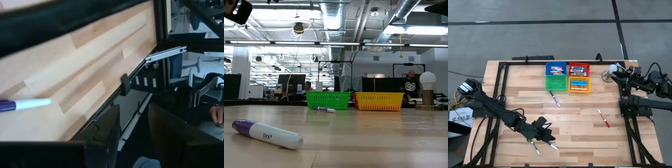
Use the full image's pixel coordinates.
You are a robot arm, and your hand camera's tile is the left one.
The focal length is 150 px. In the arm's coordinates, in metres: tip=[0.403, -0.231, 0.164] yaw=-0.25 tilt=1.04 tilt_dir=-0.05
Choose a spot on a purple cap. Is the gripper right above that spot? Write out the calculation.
Purple cap: at (13, 105)
Spot straight below the gripper: (17, 88)
Offset right in the picture ≈ -0.011 m
Offset up in the picture ≈ -0.019 m
Picture right, in the arm's axes = (cos(yaw), sin(yaw)) = (cos(-0.25), sin(-0.25)) = (0.969, -0.247)
Picture up, in the arm's axes = (-sin(yaw), cos(yaw)) = (0.247, 0.969)
Move = offset right · picture right + offset up · picture up = -0.011 · (0.969, -0.247) + (-0.019) · (0.247, 0.969) = (-0.015, -0.016) m
Target = tip + move = (0.403, -0.231) + (-0.015, -0.016) = (0.388, -0.247) m
Length of the move = √((-0.015)² + (-0.016)²) = 0.022 m
Lined up (within 0.02 m)? 0.022 ≥ 0.02, so no
